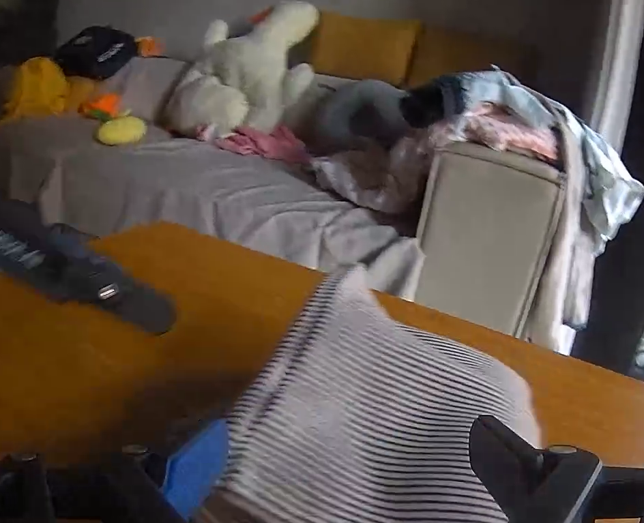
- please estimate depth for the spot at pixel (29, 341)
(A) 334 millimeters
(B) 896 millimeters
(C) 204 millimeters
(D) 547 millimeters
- (A) 334 millimeters
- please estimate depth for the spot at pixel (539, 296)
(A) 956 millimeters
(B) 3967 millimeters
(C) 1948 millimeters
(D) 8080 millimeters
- (A) 956 millimeters
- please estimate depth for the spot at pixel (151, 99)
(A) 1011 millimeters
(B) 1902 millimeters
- (B) 1902 millimeters
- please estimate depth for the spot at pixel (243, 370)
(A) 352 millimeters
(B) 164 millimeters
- (A) 352 millimeters
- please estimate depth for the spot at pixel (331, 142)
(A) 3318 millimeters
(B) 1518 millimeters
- (B) 1518 millimeters
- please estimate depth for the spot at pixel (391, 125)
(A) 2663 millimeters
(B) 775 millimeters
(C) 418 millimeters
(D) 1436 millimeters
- (D) 1436 millimeters
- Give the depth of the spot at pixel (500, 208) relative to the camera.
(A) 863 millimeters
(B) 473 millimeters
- (A) 863 millimeters
